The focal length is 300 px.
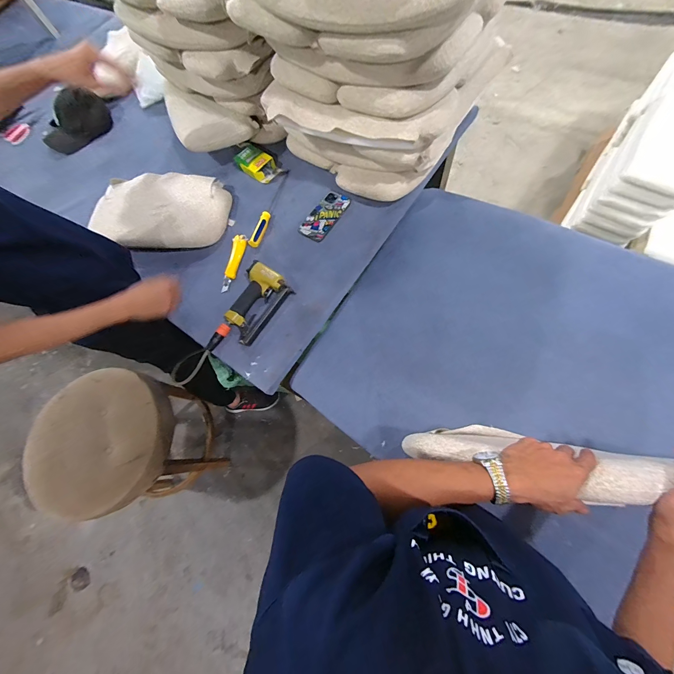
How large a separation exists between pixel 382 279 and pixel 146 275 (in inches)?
26.44

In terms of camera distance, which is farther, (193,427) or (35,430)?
(193,427)

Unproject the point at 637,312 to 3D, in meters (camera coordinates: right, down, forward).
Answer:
(0.703, -0.058, 0.696)

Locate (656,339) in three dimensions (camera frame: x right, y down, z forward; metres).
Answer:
(0.728, 0.006, 0.677)

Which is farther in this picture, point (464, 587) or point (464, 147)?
point (464, 147)

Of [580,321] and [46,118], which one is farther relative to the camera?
[46,118]

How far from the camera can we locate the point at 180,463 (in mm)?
1151

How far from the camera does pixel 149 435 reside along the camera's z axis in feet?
3.156

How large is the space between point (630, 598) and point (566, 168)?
2.445 meters

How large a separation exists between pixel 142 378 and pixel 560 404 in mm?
1216

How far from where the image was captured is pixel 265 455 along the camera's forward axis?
4.999 feet

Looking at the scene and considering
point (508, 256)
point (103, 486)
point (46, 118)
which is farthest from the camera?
point (46, 118)

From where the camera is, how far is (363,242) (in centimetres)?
83.0

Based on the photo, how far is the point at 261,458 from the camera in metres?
1.526

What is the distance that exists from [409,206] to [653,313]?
64.1 cm

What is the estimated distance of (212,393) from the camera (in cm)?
128.3

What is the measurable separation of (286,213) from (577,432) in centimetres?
90.3

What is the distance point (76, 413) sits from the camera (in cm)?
96.2

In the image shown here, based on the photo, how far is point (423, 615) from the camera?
0.162 m

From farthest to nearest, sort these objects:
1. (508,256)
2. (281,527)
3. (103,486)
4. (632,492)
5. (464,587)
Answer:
(103,486)
(508,256)
(632,492)
(281,527)
(464,587)

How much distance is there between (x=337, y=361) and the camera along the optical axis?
0.738 m

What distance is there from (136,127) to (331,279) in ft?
3.235

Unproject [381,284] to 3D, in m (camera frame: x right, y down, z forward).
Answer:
(0.119, -0.143, 0.804)
